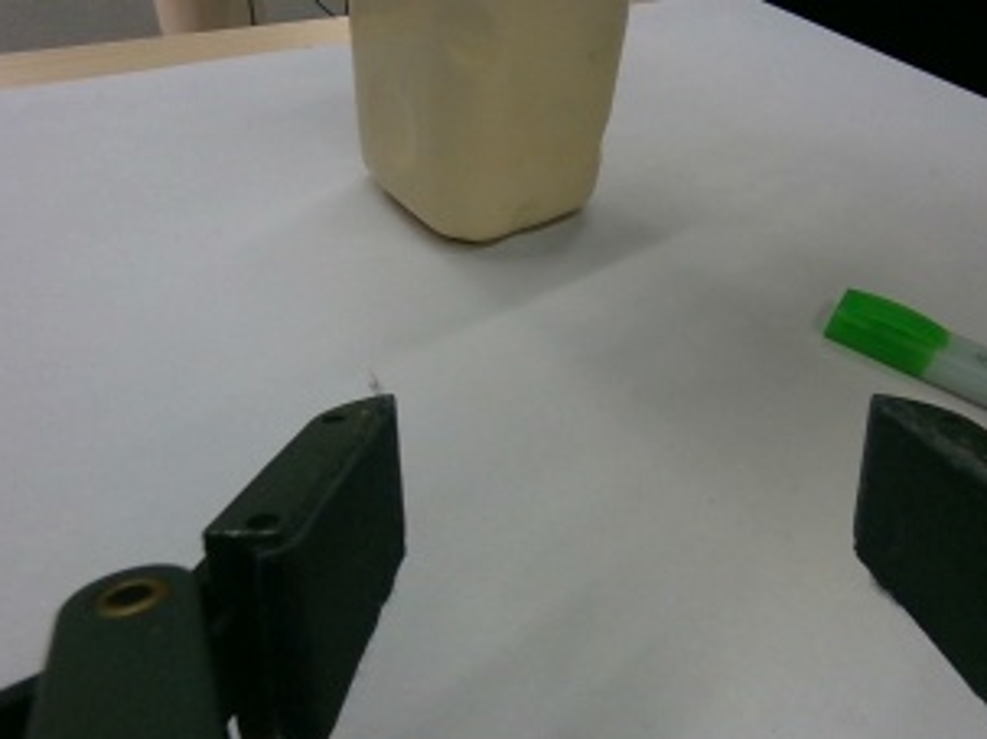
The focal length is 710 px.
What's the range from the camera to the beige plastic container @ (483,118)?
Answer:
approx. 24.4 centimetres
